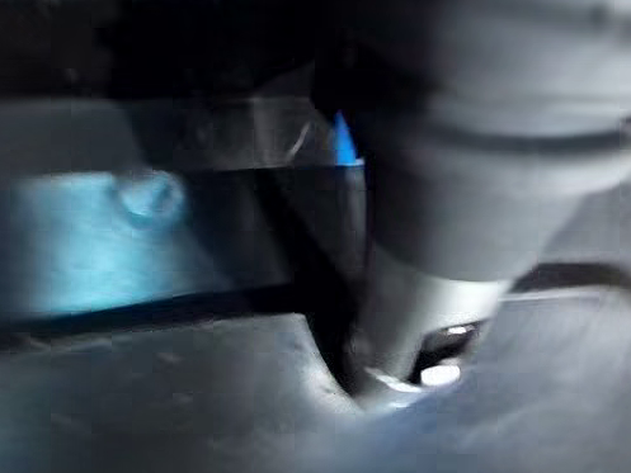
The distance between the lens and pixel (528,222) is 2.9 in.
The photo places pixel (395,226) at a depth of 3.0 in.
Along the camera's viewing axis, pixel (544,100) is 2.1 in out.
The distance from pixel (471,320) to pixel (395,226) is 1.1 in.
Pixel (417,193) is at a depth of 2.7 in.
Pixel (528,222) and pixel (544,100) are 1.0 in apart.
